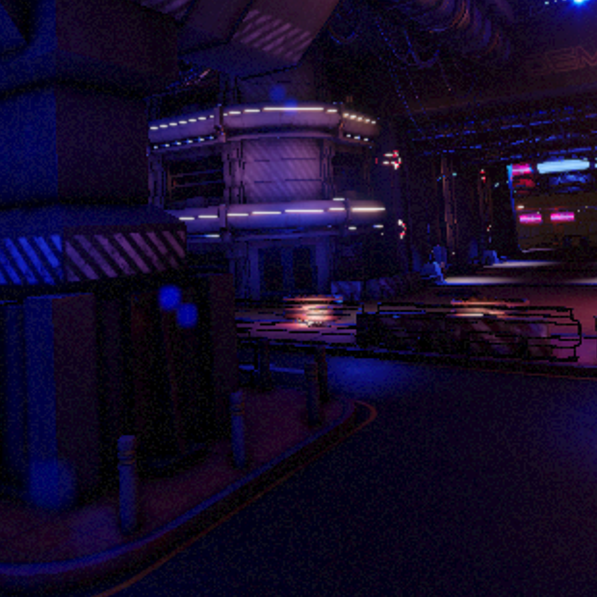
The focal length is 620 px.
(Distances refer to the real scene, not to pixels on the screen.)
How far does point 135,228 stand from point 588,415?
8.77 meters

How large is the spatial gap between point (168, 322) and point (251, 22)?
6.51m

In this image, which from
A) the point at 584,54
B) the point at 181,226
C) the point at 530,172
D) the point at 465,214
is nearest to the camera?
the point at 181,226

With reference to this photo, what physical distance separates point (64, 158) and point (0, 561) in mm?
5346

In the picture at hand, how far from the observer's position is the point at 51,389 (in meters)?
8.07

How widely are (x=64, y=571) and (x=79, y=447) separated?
6.06 feet

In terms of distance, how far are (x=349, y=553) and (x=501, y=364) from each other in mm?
9472

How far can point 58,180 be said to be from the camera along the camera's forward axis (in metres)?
8.93

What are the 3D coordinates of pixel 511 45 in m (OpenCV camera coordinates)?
(9.78, -11.87, 27.96)

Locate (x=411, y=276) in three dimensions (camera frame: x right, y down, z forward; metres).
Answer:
(5.51, -1.42, 32.04)

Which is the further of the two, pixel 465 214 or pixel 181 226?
pixel 465 214

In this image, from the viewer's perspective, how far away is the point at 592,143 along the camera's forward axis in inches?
1581

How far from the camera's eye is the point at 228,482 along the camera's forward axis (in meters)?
9.06

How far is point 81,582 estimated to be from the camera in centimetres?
696

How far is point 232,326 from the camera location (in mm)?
11316

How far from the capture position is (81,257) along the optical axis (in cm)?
892

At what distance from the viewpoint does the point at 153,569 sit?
7291mm

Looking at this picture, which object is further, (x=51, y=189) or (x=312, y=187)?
(x=312, y=187)

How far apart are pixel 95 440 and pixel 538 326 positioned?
11480 millimetres

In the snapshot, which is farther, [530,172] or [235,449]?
[530,172]

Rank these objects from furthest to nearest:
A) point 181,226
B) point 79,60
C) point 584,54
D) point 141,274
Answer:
1. point 584,54
2. point 181,226
3. point 141,274
4. point 79,60

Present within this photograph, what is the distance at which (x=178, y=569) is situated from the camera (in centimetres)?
729

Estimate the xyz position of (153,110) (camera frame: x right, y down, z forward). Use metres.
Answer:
(-7.65, -9.89, 30.41)
